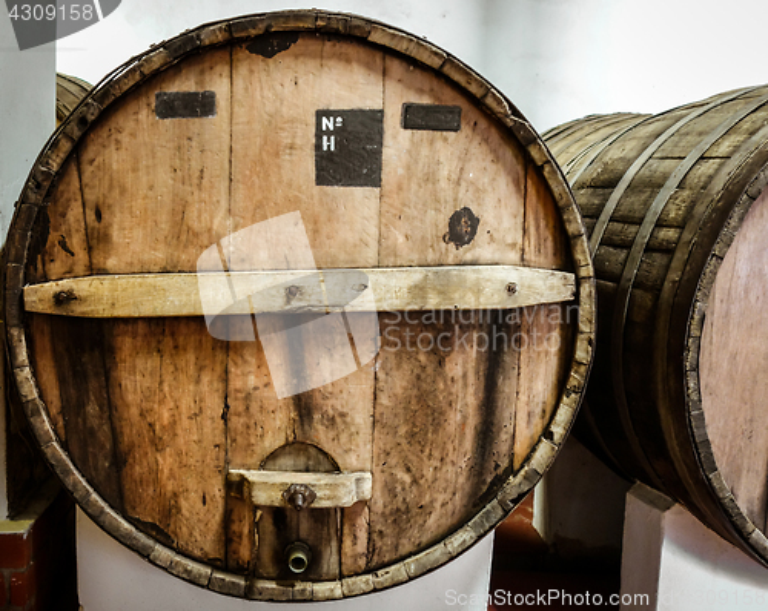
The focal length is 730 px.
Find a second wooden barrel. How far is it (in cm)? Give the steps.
Location: (300, 306)
Edge pixels: (97, 89), (503, 518)
Size in the image = √((503 − 97)² + (518 − 89)²) = 591 px
True size ≈ 140.0 cm
Depth = focal length × true size ÷ size in the image = 730 × 140.0 ÷ 591 = 172.9 cm
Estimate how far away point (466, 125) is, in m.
1.712
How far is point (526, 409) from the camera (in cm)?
183.0
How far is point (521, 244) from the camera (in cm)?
176.8
